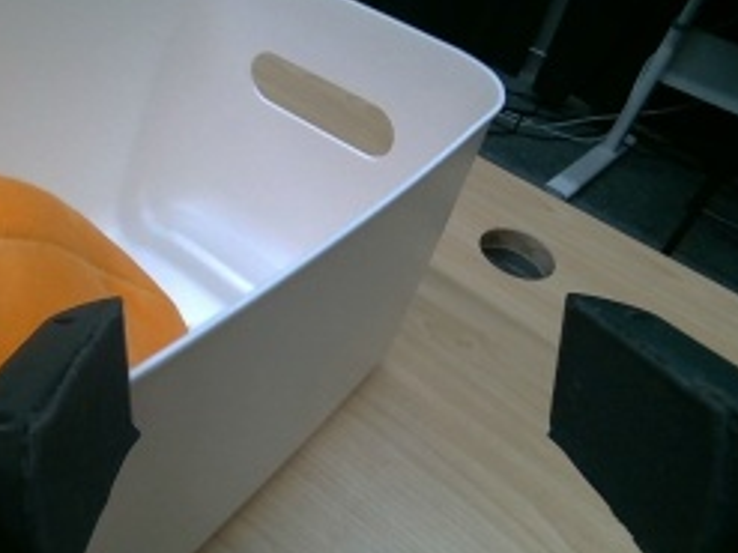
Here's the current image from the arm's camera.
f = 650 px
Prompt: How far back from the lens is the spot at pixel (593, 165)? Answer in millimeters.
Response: From where the picture was taken, the spot at pixel (593, 165) is about 1795mm away.

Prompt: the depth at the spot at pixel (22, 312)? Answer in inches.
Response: From where the picture was taken, the spot at pixel (22, 312) is about 5.2in away.

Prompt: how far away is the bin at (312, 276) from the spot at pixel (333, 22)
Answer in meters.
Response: The spot at pixel (333, 22) and the bin at (312, 276) are 0.165m apart.

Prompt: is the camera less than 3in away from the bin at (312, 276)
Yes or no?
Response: No.

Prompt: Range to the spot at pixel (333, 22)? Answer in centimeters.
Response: The distance from the camera to the spot at pixel (333, 22) is 28.1cm.

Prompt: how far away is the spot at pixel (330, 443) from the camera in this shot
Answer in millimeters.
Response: From the lens, the spot at pixel (330, 443) is about 290mm away.

